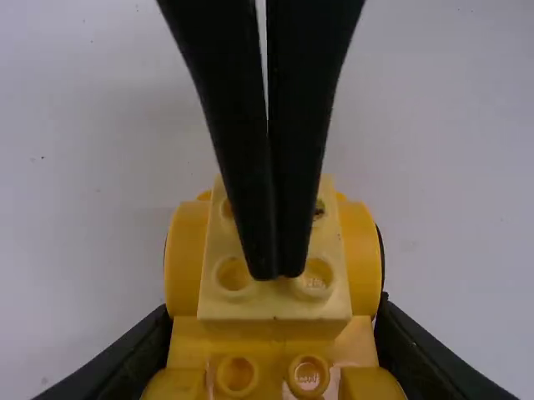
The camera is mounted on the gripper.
<question>How far are the tips of the gripper jaws from the pale yellow block at (x=272, y=297)?
(A) 1.1 inches (B) 0.5 inches</question>
<answer>(A) 1.1 inches</answer>
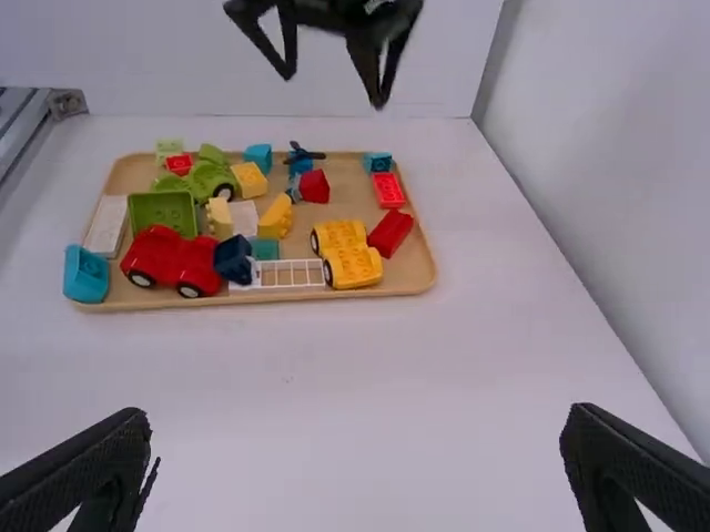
<question>How far are the tips of the gripper jaws from the red car at (x=170, y=261)?
(A) 27.8 inches (B) 14.8 inches (C) 52.5 inches</question>
<answer>(B) 14.8 inches</answer>
